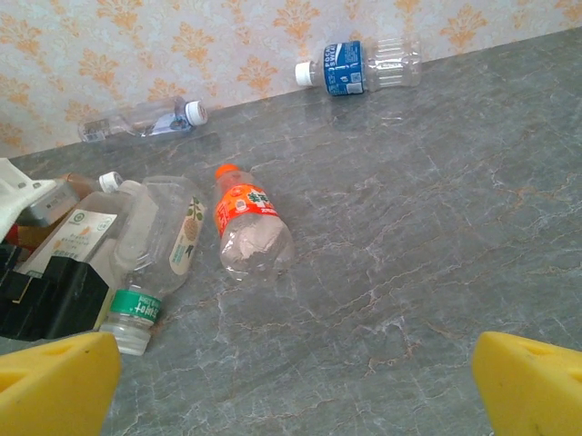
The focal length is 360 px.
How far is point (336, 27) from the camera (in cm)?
46.6
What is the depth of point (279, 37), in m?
0.473
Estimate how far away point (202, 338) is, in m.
0.308
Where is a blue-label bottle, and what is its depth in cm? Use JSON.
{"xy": [359, 65], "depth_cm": 44.0}
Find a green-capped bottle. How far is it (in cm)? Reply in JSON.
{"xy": [165, 240], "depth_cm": 32.3}
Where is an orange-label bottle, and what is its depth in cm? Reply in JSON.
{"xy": [245, 227], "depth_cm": 29.9}
